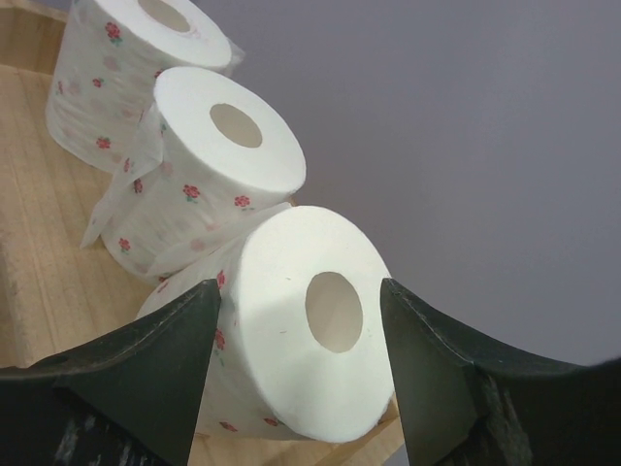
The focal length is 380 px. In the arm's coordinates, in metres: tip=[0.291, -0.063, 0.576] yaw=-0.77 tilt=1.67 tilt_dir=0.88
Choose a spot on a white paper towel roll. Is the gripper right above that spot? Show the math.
White paper towel roll: pixel (301, 368)
Where the gripper would land: (277, 304)
Error right in the image: about 0.018 m
Error up in the image: about -0.020 m
Image right, in the arm's axes = (cos(yaw), sin(yaw)) = (cos(-0.77), sin(-0.77)) = (0.718, -0.696)
Image up, in the arm's axes = (-sin(yaw), cos(yaw)) = (0.696, 0.718)
Move = error right * image right + error up * image up = 0.018 * (0.718, -0.696) + (-0.020) * (0.696, 0.718) = (-0.001, -0.027) m
Target = tip + move = (0.291, -0.063) + (-0.001, -0.027) = (0.290, -0.090) m
Distance to move = sqrt((-0.001)^2 + (-0.027)^2) = 0.027 m
Lined up (within 0.02 m)? 0.027 >= 0.02, so no
